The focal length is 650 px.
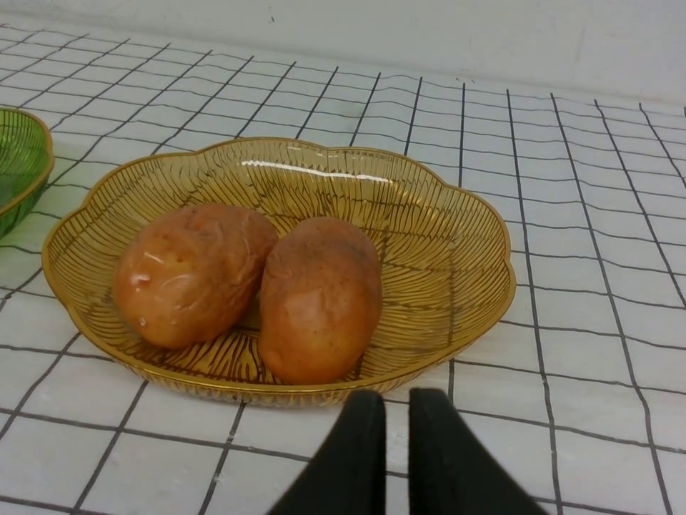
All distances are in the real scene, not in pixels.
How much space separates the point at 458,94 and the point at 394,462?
1.589ft

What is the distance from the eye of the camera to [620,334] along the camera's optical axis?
0.37 metres

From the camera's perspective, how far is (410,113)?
2.059 feet

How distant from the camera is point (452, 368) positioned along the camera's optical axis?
34.0cm

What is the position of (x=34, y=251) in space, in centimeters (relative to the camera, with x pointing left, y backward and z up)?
(18.6, -40.5, 0.4)

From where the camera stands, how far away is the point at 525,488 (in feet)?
0.92

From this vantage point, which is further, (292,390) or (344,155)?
(344,155)

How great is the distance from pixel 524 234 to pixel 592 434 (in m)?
0.18

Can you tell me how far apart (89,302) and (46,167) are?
114mm

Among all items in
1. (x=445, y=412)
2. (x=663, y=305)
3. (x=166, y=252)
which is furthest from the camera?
(x=663, y=305)

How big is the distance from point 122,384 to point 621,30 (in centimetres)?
61.0

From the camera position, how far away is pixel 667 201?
20.27 inches

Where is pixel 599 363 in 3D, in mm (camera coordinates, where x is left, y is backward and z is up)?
(-142, -351, -58)

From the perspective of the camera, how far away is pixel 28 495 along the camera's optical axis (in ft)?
0.88

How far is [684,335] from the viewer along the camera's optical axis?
375 millimetres

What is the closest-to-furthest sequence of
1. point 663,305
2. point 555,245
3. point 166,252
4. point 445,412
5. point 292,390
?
point 445,412
point 292,390
point 166,252
point 663,305
point 555,245

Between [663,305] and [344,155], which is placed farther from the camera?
[344,155]

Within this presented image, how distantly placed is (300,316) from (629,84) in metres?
0.57

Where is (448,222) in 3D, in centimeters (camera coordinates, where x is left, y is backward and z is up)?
(-6.9, -42.3, 2.3)

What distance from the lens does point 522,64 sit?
2.335 feet

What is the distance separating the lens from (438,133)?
596 millimetres

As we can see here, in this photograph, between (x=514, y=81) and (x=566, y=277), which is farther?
(x=514, y=81)

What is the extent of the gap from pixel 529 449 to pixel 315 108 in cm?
41.3
